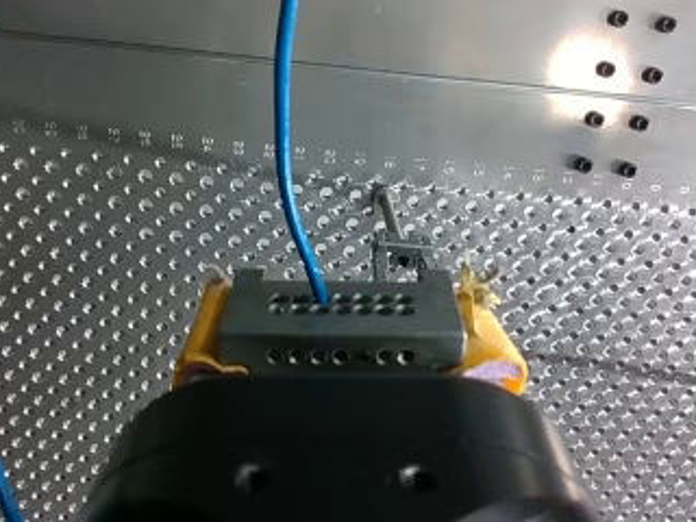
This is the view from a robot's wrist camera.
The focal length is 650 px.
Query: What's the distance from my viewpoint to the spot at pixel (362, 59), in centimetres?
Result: 43.5 cm.
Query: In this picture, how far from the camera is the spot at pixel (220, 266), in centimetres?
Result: 48.7 cm.
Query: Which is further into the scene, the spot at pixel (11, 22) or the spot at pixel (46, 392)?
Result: The spot at pixel (46, 392).
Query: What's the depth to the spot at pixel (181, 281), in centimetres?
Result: 49.0 cm.
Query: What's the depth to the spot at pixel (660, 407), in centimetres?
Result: 53.1 cm.
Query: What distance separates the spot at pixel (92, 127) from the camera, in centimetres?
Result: 44.8 cm.
